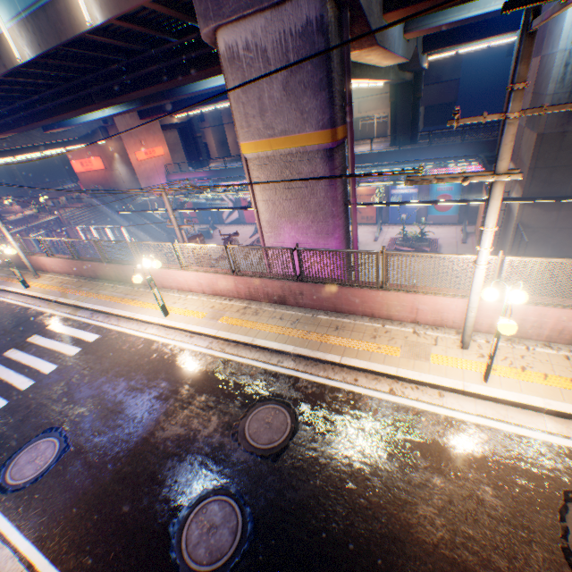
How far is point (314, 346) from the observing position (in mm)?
8070

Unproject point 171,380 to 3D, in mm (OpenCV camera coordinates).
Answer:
(-3272, 2686, 8148)

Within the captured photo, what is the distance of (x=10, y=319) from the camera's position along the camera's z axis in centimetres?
1305

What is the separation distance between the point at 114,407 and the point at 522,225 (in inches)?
778

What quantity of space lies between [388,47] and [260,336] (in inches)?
449

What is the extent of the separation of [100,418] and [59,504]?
1.93 meters

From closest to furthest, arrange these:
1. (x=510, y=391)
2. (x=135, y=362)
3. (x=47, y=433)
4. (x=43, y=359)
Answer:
(x=510, y=391), (x=47, y=433), (x=135, y=362), (x=43, y=359)

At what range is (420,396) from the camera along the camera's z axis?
254 inches

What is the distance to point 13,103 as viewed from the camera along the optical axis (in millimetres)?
19047

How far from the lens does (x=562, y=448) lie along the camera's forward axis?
514 cm

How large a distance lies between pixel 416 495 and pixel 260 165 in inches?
365

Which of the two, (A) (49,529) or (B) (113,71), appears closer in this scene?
(A) (49,529)

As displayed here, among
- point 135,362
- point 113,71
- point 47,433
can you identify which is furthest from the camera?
point 113,71

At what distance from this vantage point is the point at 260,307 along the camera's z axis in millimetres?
10141

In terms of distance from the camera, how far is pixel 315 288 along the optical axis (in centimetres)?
897

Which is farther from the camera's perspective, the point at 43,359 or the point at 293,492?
the point at 43,359

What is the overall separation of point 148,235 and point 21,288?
20.3 metres

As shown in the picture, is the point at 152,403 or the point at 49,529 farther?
the point at 152,403

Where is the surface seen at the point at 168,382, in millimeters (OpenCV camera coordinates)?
(-3332, 2724, 8109)

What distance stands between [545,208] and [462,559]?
16.6 metres

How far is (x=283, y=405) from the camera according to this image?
684 centimetres

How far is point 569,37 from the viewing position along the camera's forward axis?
36.9 feet

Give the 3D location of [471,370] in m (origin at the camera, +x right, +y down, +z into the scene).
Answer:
(4.26, 1.94, 6.56)
